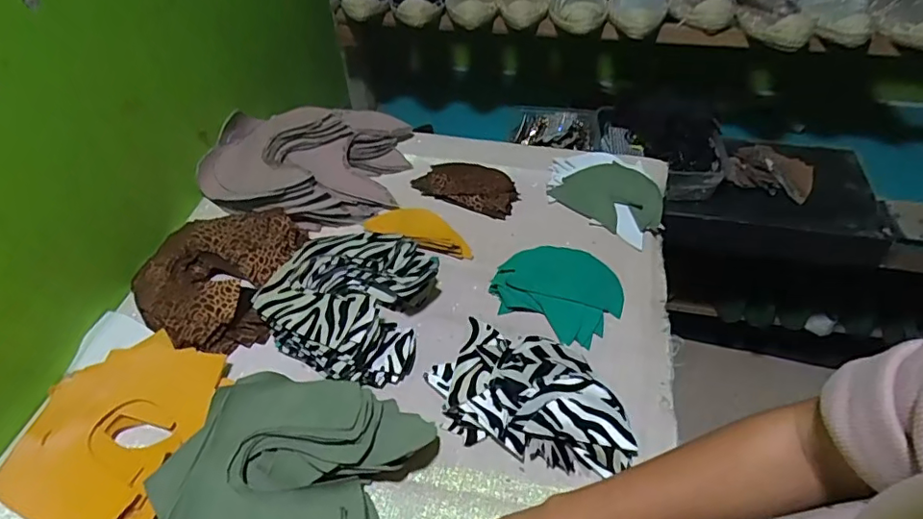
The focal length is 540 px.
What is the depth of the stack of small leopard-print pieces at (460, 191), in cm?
75.0
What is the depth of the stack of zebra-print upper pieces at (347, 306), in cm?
59.2
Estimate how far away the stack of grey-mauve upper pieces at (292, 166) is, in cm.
74.7
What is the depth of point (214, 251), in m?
0.621
